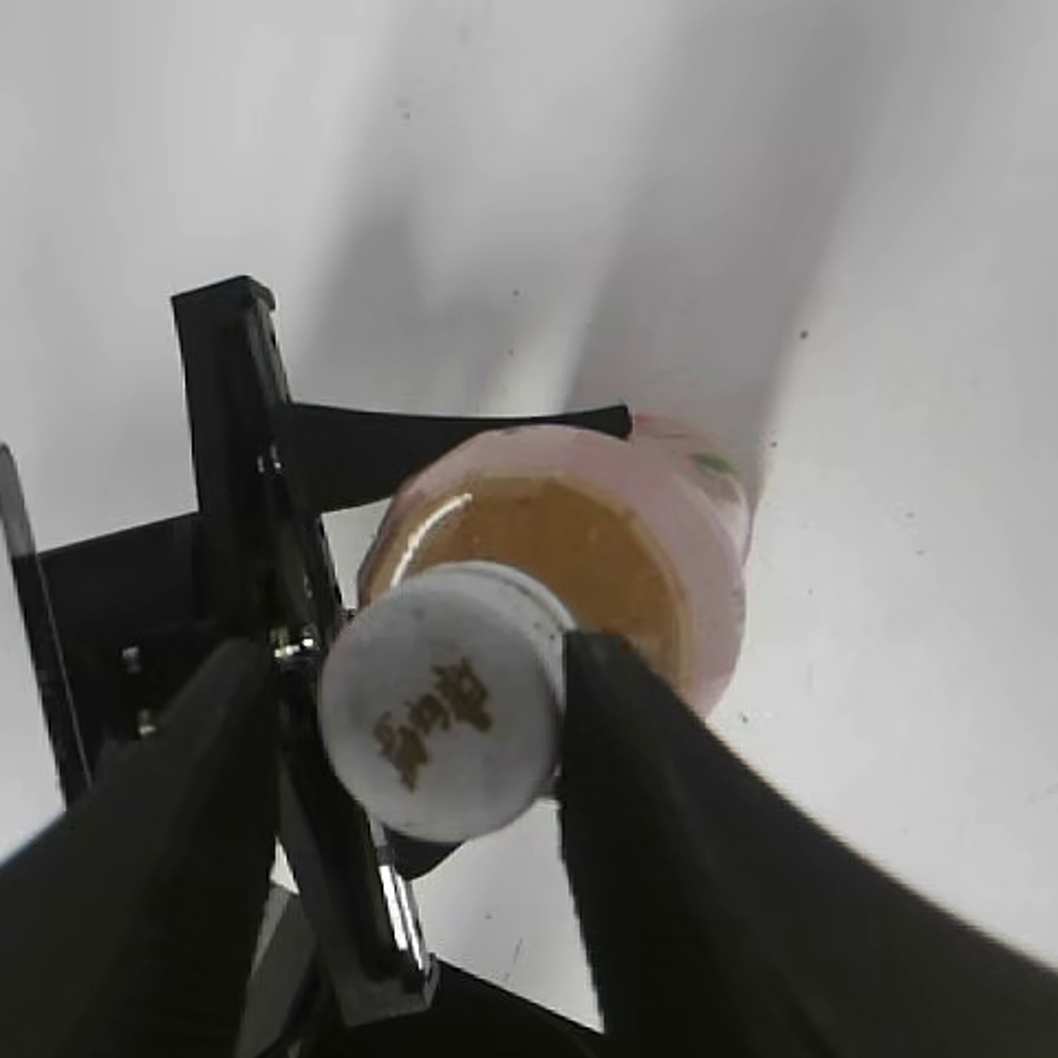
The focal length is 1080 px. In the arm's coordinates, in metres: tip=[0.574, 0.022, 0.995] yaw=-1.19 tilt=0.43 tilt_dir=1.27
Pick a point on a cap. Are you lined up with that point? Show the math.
Cap: pixel (441, 699)
Going straight down, the gripper lands at: (420, 715)
Error right in the picture: about 0.002 m
Error up in the picture: about 0.003 m
Picture right, in the arm's axes = (cos(yaw), sin(yaw)) = (cos(-1.19), sin(-1.19)) = (0.372, -0.928)
Picture up, in the arm's axes = (-sin(yaw), cos(yaw)) = (0.928, 0.372)
Move = error right * picture right + error up * picture up = 0.002 * (0.372, -0.928) + 0.003 * (0.928, 0.372) = (0.004, -0.001) m
Target = tip + move = (0.574, 0.022) + (0.004, -0.001) = (0.578, 0.021) m
Length of the move = sqrt(0.004^2 + (-0.001)^2) = 0.004 m
Lined up (within 0.02 m)? 0.004 < 0.02, so yes
